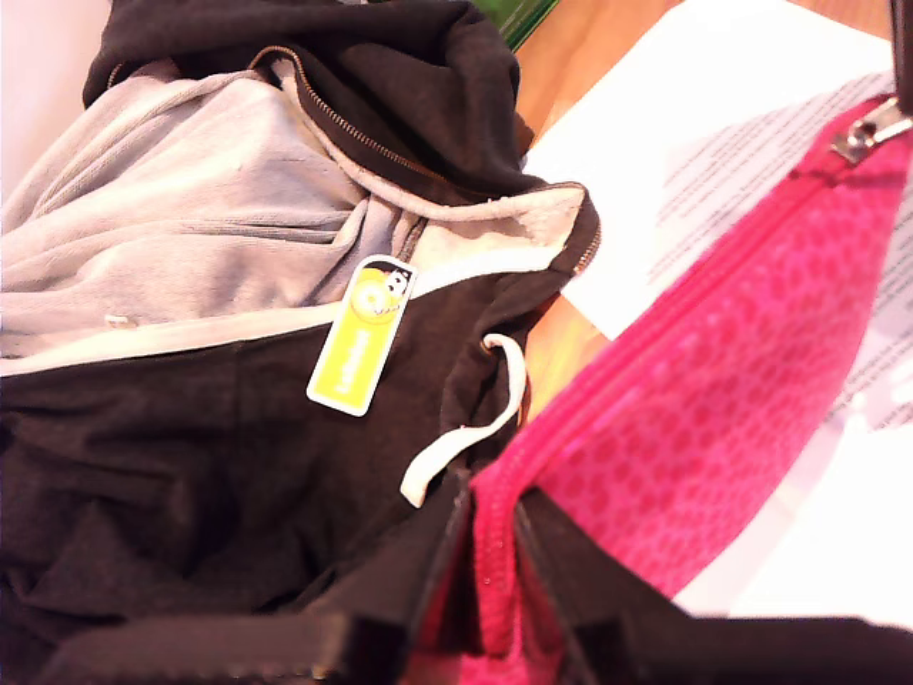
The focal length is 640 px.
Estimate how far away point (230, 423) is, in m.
0.351
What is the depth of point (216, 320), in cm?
34.5
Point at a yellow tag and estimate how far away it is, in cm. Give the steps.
Position in the image: (357, 348)
Opposite edges: (333, 407), (393, 259)
Size in pixels = √((393 − 333)² + (407 − 259)²) = 160 px
Actual size ≈ 10.0 cm
Distance from the camera = focal length × actual size / size in pixels = 640 × 10.0 / 160 = 40.0 cm
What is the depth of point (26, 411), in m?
0.315
